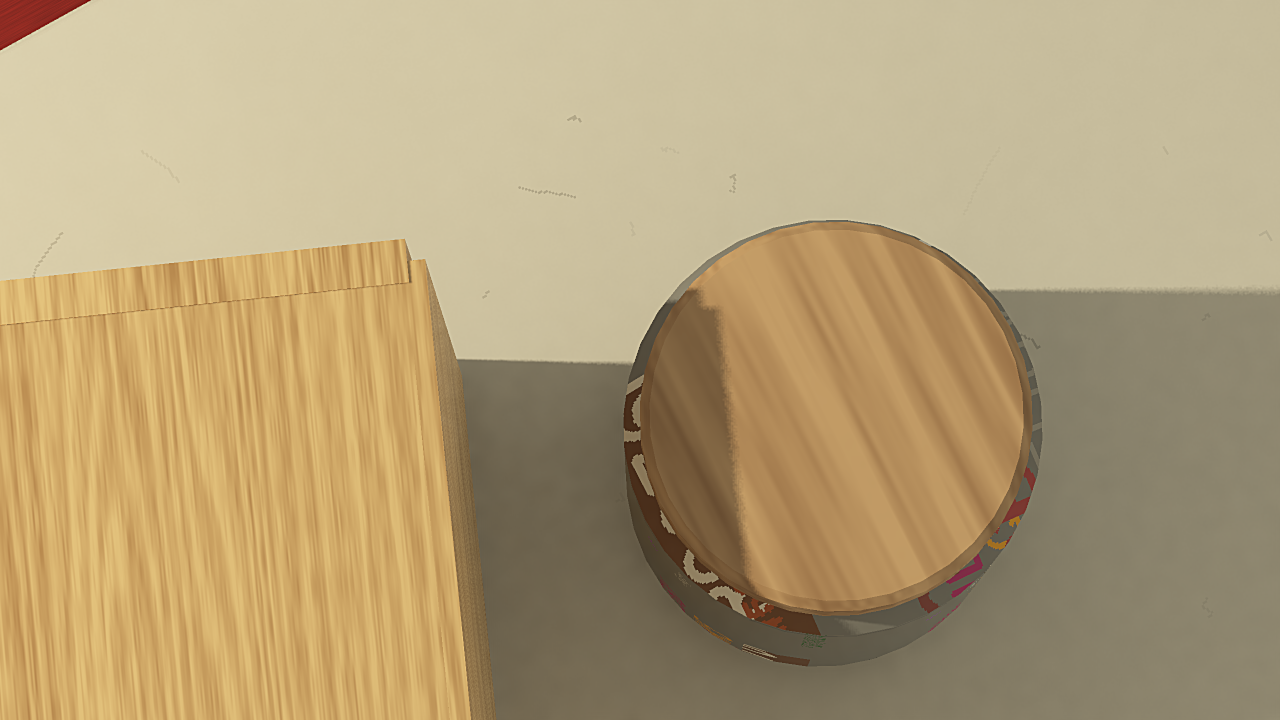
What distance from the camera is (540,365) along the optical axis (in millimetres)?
1052

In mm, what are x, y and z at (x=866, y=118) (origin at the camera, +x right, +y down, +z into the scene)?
(52, -56, 1059)

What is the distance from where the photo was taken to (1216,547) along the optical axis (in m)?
1.045

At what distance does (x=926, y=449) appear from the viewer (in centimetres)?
93.3

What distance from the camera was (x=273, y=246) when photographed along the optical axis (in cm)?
105.6

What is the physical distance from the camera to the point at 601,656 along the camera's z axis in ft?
3.421

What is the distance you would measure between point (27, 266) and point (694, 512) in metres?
0.203

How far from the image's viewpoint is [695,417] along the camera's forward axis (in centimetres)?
93.4

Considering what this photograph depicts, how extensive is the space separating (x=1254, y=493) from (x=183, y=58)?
0.266 m

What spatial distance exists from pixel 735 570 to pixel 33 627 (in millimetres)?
146

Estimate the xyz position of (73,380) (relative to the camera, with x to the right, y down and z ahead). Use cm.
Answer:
(-10.9, 0.4, 88.3)

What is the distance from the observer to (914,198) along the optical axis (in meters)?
1.057

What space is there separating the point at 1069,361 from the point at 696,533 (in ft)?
0.502

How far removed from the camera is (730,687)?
1.042 m

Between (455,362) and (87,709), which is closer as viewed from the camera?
(87,709)

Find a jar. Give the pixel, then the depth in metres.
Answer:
[828,441], 0.933 metres

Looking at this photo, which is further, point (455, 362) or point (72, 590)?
point (455, 362)
